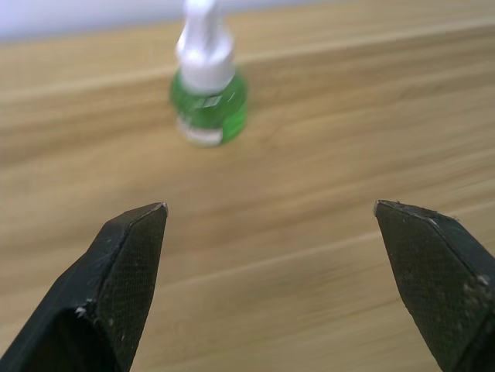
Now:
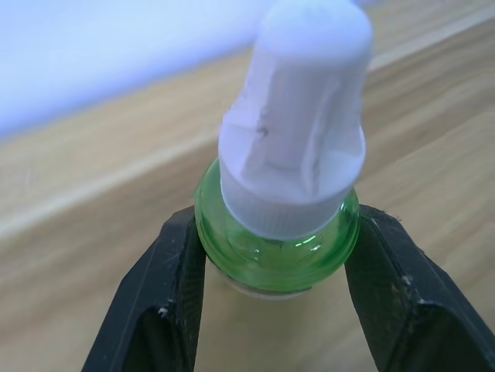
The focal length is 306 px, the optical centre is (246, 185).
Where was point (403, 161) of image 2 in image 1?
[411, 96]
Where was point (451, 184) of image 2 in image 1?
[443, 119]
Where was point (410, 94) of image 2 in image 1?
[436, 55]
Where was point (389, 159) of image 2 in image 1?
[401, 92]
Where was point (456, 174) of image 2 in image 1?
[450, 114]
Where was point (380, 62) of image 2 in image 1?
[420, 28]
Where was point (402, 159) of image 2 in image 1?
[411, 95]
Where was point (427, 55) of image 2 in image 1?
[464, 30]
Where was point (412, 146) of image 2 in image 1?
[423, 89]
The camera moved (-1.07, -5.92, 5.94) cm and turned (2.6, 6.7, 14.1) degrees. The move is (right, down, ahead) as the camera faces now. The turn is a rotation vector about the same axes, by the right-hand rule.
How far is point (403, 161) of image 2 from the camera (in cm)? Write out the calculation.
Same point in image 1: (411, 96)
Lens distortion: small
Without the rotation = (411, 96) rotated by (-2.6, -6.7, -14.1) degrees = (343, 84)
Shift in y = 84 - 161 = -77 px
Pixels from centre = 84 - 185 = -101 px
Depth = (focal length * move down - pixels from centre * move ahead) / shift = (306 * (-5.92) - (-101) * 5.94) / (-77) = (-1811.52 - (-599.94)) / (-77) = -1211.58 / (-77) = 15.7 cm
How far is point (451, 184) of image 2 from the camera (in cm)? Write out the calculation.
Same point in image 1: (443, 119)
Lens distortion: small
Without the rotation = (443, 119) rotated by (-2.6, -6.7, -14.1) degrees = (376, 98)
Shift in y = 98 - 184 = -86 px
Pixels from centre = 98 - 185 = -87 px
Depth = (focal length * move down - pixels from centre * move ahead) / shift = (306 * (-5.92) - (-87) * 5.94) / (-86) = (-1811.52 - (-516.78)) / (-86) = -1294.74 / (-86) = 15.1 cm
